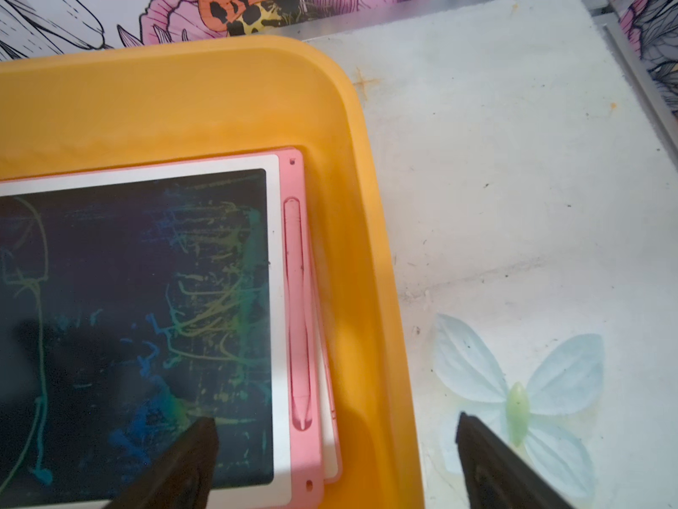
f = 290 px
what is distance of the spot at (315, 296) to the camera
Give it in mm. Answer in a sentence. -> The camera sees the spot at (315, 296) at a depth of 171 millimetres.
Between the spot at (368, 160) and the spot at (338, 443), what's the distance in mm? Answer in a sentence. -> From the spot at (368, 160) to the spot at (338, 443) it is 137 millimetres.
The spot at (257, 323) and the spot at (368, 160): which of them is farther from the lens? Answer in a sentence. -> Between the spot at (257, 323) and the spot at (368, 160), the greater distance from the camera belongs to the spot at (257, 323).
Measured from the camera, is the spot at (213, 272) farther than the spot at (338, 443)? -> yes
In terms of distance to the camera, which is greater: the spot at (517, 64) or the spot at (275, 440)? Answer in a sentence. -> Of the spot at (517, 64) and the spot at (275, 440), the one sitting further away is the spot at (517, 64).
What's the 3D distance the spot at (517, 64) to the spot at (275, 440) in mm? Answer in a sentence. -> Measured point to point, the spot at (517, 64) and the spot at (275, 440) are 310 millimetres apart.
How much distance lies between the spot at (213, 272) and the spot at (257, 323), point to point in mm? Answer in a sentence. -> The distance separating the spot at (213, 272) and the spot at (257, 323) is roughly 41 millimetres.
